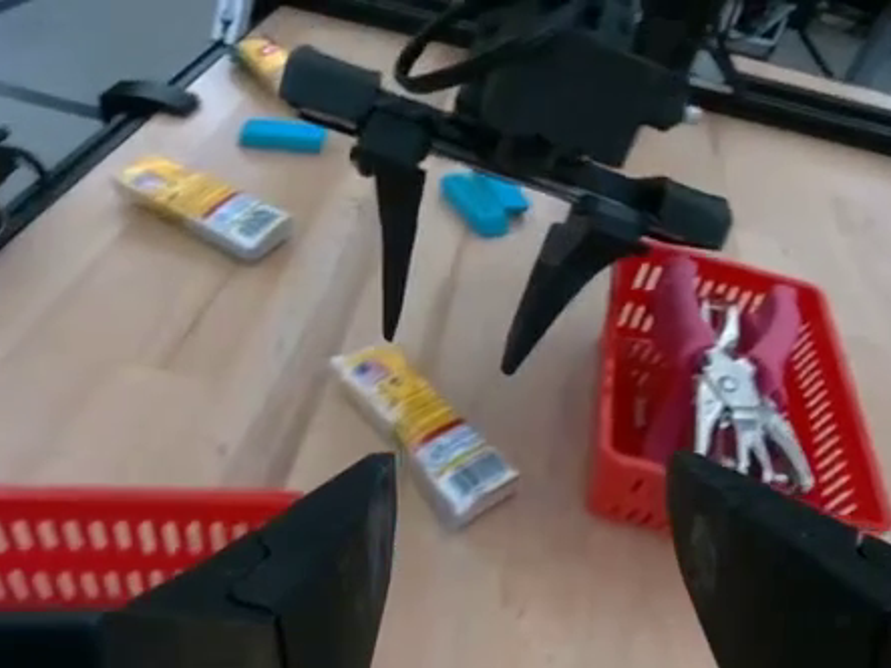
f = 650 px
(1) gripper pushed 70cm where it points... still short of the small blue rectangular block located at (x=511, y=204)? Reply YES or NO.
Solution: NO
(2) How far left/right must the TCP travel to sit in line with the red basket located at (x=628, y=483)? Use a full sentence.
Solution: For the fingers to line up with the red basket located at (x=628, y=483), the hand should shift 5cm right.
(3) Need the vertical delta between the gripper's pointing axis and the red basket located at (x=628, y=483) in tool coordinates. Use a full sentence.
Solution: To line the gripper up with the red basket located at (x=628, y=483) in its own frame, it must move 8cm down.
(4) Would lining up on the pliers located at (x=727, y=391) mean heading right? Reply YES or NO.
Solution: YES
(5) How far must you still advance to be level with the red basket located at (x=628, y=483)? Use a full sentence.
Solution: Counting only the direction the gripper points, the red basket located at (x=628, y=483) is ahead of the jaw tips by 13cm.
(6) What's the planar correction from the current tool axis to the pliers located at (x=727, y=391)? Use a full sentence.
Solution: To center the pliers located at (x=727, y=391) on the tool axis, the gripper moves 9cm right and 4cm down.
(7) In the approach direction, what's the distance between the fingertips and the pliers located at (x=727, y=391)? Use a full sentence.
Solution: In the gripper's forward direction, the gap from the tips to the pliers located at (x=727, y=391) measures 14cm.
